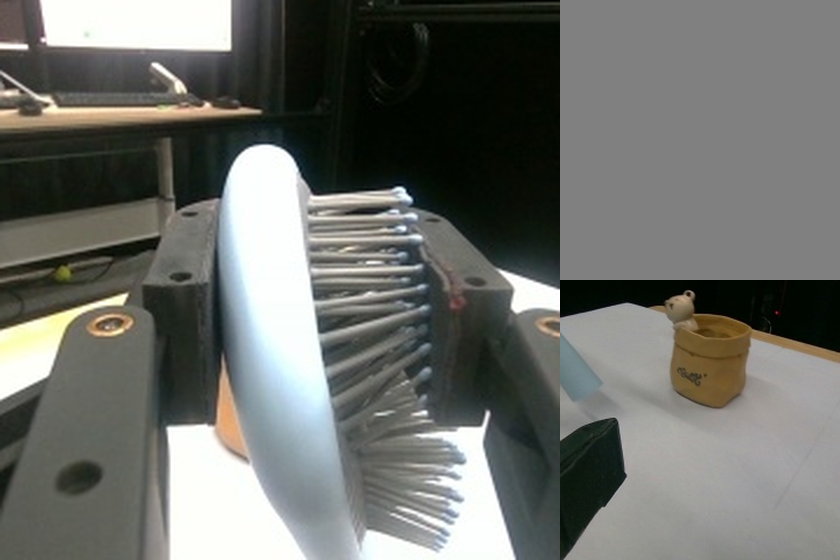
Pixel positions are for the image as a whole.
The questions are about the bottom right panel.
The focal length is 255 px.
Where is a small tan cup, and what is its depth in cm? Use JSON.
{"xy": [709, 358], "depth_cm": 23.8}
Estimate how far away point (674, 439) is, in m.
0.231
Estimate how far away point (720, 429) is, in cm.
24.4
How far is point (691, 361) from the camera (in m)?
0.247
